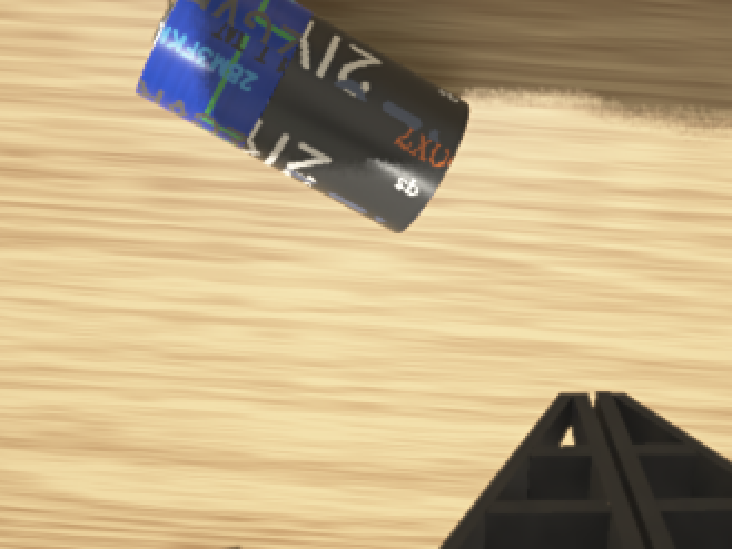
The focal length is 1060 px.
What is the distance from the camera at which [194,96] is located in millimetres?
170

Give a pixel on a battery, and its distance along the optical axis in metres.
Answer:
(303, 96), 0.169 metres

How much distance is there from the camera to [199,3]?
0.165 metres

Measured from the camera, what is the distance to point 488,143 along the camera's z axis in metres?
0.197

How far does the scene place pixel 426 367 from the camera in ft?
0.732

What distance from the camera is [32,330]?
0.740 feet

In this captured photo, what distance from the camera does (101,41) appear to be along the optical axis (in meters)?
0.193

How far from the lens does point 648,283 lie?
20.9cm

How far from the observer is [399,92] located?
6.81 inches
